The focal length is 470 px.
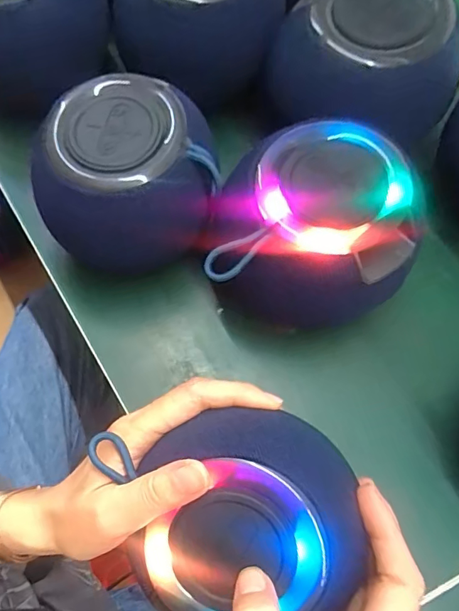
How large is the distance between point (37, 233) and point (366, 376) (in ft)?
0.973

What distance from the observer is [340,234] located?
0.301 meters

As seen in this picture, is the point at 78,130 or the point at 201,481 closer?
the point at 201,481

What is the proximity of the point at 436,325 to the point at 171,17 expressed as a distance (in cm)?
33.1

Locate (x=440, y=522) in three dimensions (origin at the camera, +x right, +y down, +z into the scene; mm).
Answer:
(143, 151, 322)

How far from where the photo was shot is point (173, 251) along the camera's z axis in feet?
1.233

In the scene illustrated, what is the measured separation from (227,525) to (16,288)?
2.411 ft

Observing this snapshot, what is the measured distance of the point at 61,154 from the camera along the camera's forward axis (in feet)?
1.026

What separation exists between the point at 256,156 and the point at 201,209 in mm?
52

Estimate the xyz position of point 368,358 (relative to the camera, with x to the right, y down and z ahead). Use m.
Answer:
(0.101, 0.044, 0.370)

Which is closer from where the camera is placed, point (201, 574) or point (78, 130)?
point (201, 574)

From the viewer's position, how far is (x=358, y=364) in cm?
36.7

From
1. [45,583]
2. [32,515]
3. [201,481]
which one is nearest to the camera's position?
[201,481]

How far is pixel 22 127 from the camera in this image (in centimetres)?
44.0

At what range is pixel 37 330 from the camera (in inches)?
23.06

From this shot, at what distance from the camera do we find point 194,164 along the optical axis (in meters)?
0.332

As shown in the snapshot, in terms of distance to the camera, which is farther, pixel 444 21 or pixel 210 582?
pixel 444 21

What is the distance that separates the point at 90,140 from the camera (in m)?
0.321

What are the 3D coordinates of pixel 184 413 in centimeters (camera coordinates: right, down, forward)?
(-2.5, 6.0, 24.7)

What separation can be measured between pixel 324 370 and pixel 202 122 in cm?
19.6

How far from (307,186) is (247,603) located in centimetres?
24.2

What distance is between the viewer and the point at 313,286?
13.56 inches

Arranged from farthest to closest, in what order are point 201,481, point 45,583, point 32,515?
point 45,583, point 32,515, point 201,481
